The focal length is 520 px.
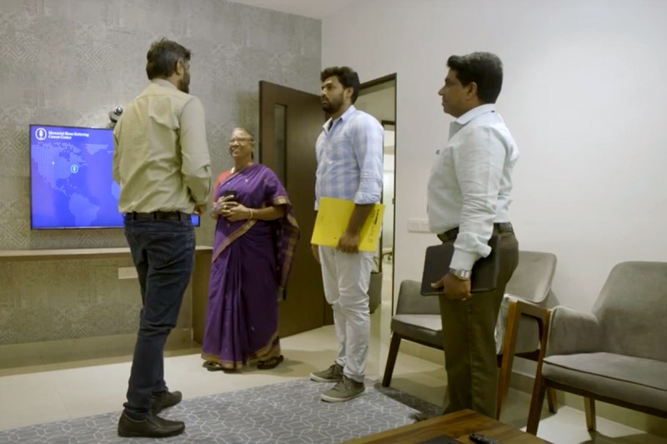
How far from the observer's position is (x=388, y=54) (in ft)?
12.0

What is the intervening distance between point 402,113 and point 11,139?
97.5 inches

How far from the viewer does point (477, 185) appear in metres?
1.56

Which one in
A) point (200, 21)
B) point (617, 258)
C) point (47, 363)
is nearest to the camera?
point (617, 258)

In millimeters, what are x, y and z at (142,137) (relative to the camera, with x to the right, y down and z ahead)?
(-721, -317, 1966)

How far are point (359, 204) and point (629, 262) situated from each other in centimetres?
115

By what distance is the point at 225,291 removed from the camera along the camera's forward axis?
2.98 metres

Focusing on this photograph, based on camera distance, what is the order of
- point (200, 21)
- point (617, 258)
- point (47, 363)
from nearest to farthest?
point (617, 258) → point (47, 363) → point (200, 21)

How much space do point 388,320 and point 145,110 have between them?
9.92 feet

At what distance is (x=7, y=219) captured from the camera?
10.6ft

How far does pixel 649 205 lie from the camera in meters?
2.22

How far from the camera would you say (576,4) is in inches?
97.5

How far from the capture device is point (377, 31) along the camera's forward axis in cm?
375

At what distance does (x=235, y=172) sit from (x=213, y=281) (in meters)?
0.67

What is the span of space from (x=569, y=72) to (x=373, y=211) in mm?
1170

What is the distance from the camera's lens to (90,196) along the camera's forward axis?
338 cm

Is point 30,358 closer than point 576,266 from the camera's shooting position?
No

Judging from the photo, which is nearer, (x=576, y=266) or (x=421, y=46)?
(x=576, y=266)

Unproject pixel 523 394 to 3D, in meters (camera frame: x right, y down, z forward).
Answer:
(0.97, 0.89, 2.68)

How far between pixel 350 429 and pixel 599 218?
146cm

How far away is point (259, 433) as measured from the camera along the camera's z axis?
2.07 m

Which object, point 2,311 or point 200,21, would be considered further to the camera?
point 200,21

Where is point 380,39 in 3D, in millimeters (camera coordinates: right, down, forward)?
(336, -1301, 3717)
